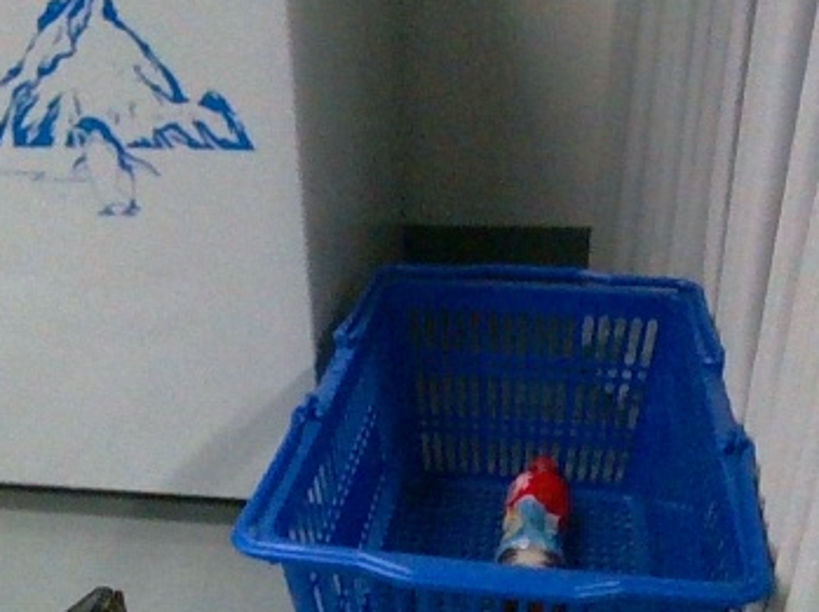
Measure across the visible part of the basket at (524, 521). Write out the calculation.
Real size ≈ 32.2 cm
Opposite edges: (256, 493), (765, 547)
Size in the image = √((765 − 256)² + (547 − 493)²) = 512 px
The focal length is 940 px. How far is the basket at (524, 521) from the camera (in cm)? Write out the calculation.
Distance = focal length × real size / size in the image = 940 × 32.2 / 512 = 59.1 cm
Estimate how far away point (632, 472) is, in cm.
91.5
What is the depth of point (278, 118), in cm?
69.9
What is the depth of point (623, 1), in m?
1.04
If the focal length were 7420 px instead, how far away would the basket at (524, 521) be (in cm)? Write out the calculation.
Distance = focal length × real size / size in the image = 7420 × 32.2 / 512 = 466.6 cm
